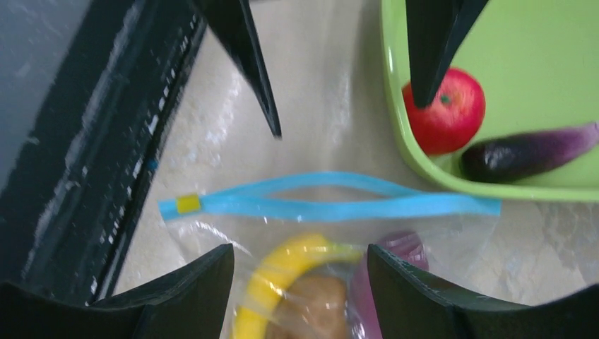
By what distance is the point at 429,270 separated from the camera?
288mm

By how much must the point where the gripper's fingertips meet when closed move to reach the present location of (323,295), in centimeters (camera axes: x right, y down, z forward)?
(1.7, 6.0, 9.5)

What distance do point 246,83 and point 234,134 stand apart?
2.21 inches

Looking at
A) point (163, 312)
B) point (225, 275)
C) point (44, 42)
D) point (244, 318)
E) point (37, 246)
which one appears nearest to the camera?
point (163, 312)

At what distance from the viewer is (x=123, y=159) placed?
29.7 centimetres

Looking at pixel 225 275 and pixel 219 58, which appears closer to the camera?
pixel 225 275

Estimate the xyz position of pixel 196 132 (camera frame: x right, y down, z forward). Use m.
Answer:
(-0.109, -0.041, 0.308)

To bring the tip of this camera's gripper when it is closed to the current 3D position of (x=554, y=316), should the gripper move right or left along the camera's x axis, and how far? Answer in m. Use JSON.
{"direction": "right", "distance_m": 0.037}

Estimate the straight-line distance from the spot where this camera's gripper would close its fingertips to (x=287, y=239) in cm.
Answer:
14.7

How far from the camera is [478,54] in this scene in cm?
32.9

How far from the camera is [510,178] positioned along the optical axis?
27.2 centimetres

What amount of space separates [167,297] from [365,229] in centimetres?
23.8

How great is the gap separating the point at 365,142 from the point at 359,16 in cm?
14.4

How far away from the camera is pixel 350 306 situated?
24.0 cm

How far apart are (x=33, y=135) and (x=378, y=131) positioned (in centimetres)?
34.0

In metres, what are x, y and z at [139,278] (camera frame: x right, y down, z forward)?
(-0.153, 0.097, 0.281)

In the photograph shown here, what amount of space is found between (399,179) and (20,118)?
37.7 centimetres

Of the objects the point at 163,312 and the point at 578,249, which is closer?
the point at 163,312

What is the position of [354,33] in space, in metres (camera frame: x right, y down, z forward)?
(0.054, -0.152, 0.332)

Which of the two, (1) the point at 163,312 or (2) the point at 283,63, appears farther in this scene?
(2) the point at 283,63

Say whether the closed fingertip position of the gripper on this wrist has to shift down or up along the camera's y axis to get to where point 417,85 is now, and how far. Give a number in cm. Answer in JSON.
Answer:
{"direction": "up", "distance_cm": 9.0}

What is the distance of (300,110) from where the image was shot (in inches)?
12.38

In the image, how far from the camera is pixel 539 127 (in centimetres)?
31.3

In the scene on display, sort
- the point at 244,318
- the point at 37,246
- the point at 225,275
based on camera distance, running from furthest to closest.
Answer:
the point at 37,246 → the point at 244,318 → the point at 225,275

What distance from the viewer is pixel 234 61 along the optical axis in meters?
0.14

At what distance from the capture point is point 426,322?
7.7 cm

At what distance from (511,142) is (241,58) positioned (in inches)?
10.00
